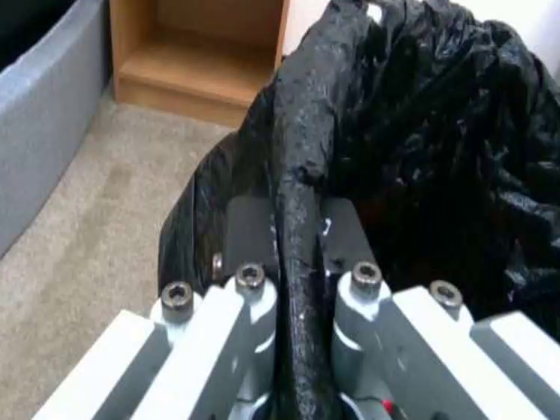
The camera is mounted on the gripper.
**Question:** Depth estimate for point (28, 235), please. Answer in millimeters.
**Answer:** about 576 millimeters

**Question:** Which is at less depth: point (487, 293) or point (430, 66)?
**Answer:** point (430, 66)

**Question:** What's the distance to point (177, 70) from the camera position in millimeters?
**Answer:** about 900 millimeters

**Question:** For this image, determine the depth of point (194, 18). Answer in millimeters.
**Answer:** about 1069 millimeters

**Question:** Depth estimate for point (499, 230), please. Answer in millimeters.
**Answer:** about 232 millimeters

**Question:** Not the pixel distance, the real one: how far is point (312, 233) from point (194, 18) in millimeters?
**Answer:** about 1094 millimeters

